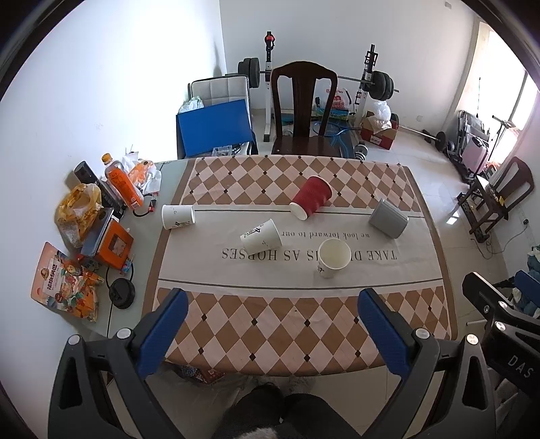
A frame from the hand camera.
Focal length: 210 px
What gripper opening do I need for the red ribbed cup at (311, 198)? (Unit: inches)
I'd put it at 3.1 in.
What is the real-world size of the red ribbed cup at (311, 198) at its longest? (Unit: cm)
Best guess, 13.1 cm.
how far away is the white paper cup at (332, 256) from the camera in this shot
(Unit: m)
Roughly 0.480 m.
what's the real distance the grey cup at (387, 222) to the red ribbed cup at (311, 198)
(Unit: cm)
Roughly 23.5 cm in a straight line.
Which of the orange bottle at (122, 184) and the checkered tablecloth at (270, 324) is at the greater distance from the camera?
The orange bottle is more distant.
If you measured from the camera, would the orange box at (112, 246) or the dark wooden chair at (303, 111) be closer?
Should be the orange box.
